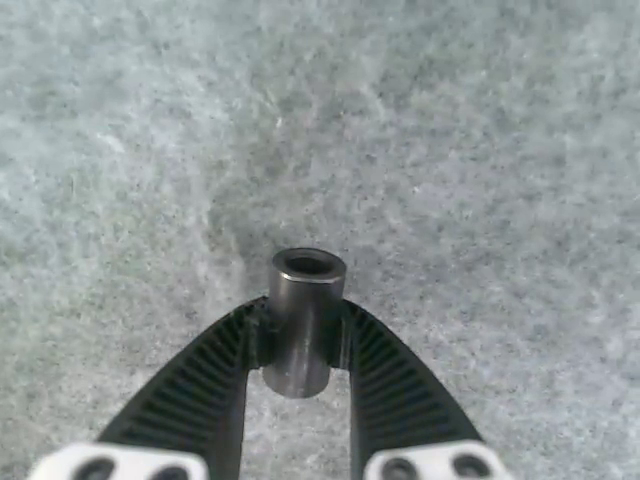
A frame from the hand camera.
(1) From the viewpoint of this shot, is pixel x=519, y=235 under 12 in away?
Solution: yes
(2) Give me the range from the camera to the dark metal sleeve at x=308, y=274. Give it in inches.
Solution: approximately 4.3 in
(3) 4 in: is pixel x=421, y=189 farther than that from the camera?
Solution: yes
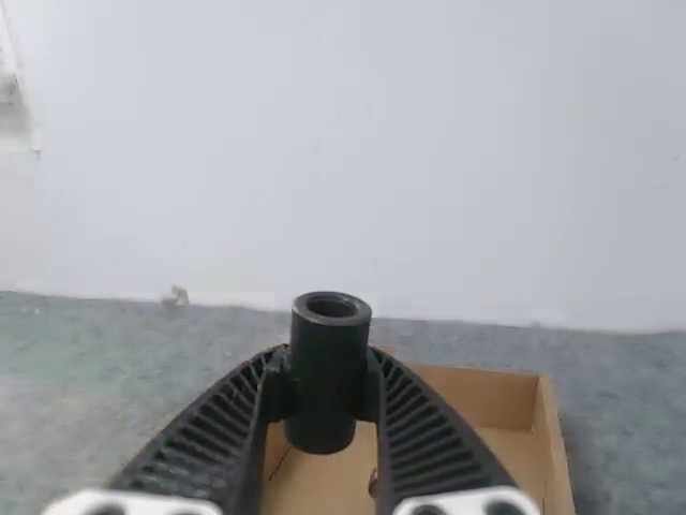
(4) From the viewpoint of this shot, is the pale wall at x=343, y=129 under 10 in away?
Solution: no
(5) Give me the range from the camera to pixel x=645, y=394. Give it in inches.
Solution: approximately 13.4 in
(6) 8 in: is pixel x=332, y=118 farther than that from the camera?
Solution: yes
